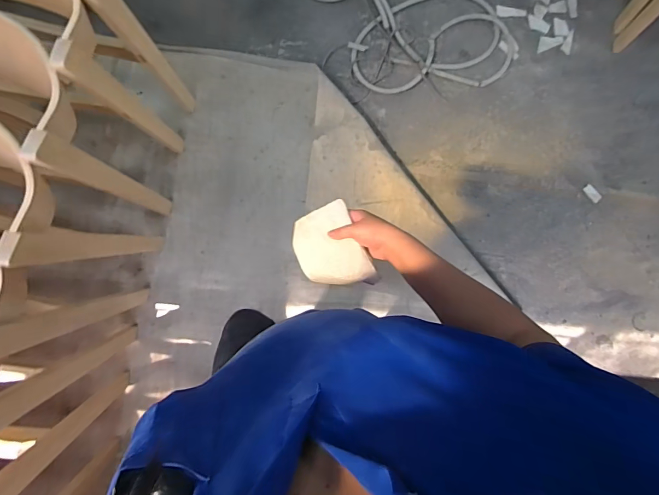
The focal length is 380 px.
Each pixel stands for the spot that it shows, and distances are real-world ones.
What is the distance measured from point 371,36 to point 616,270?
137.9cm

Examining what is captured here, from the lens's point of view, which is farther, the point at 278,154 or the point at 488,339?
the point at 278,154

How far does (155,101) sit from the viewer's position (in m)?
1.484

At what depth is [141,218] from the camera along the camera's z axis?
140.2 cm

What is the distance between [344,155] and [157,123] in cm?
65.6

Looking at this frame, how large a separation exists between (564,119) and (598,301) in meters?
0.772

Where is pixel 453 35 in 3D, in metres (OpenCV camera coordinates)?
(0.522, -0.889, 1.570)

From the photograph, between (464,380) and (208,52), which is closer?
(464,380)

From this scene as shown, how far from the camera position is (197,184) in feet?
4.655

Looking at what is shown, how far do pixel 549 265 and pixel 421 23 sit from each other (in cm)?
111.9

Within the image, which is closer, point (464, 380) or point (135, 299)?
point (464, 380)

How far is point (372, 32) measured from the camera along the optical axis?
1.545 m

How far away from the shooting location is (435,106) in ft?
4.992

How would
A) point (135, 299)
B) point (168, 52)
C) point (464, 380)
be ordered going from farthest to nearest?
1. point (168, 52)
2. point (135, 299)
3. point (464, 380)

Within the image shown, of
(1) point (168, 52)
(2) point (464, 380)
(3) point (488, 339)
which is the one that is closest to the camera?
(2) point (464, 380)

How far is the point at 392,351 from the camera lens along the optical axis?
0.954ft

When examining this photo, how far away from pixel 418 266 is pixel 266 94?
3.959 ft

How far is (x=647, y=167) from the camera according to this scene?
1484mm

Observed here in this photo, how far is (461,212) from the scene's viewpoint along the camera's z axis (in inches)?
58.92

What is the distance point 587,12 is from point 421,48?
784 millimetres

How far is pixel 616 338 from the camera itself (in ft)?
4.800

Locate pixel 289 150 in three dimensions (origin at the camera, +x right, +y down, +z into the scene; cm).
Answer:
(-15.8, -38.1, 147.7)

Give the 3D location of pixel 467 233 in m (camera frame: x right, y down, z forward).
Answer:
(0.547, -0.056, 1.482)
